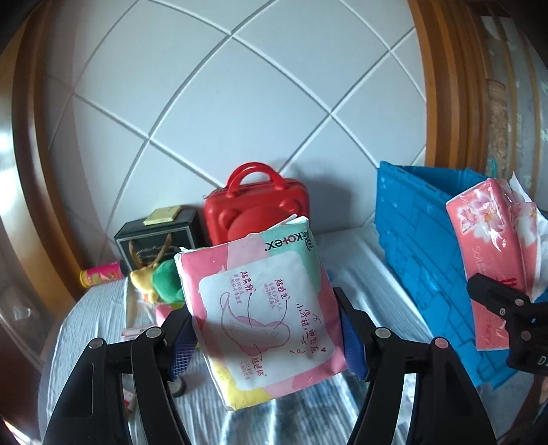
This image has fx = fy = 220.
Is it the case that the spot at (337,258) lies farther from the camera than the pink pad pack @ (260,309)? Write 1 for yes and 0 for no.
1

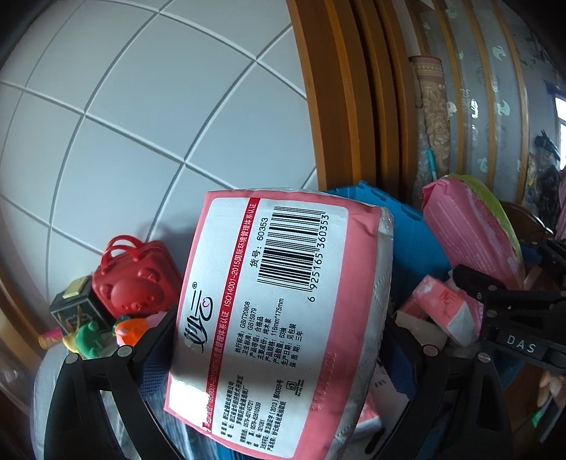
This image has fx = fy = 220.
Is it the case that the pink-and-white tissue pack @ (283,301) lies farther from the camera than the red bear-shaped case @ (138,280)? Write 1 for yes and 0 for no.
0

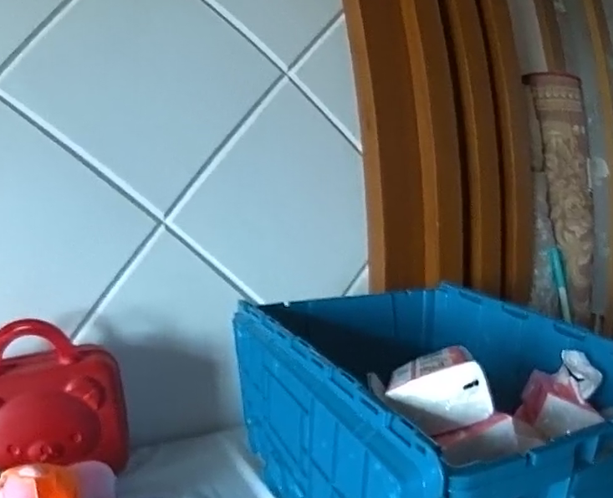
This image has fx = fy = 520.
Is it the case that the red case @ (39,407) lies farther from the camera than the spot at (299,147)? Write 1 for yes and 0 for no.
0

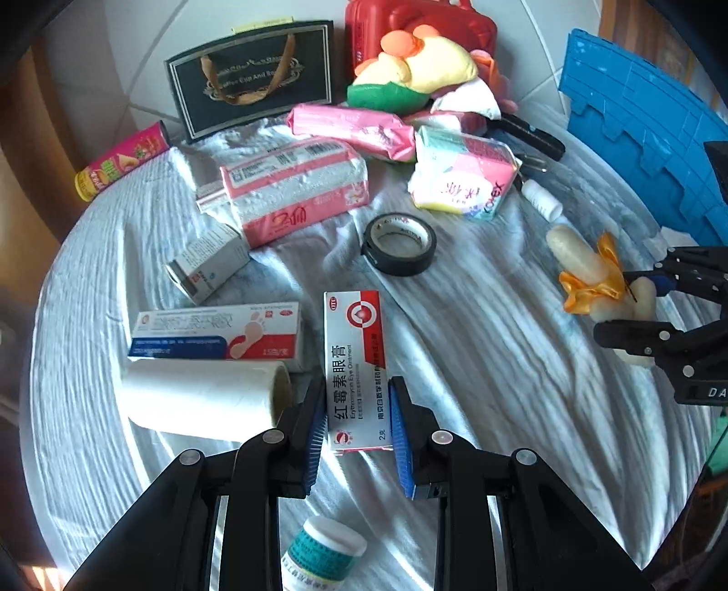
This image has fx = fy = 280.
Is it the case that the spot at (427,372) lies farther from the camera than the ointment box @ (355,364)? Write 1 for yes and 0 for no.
1

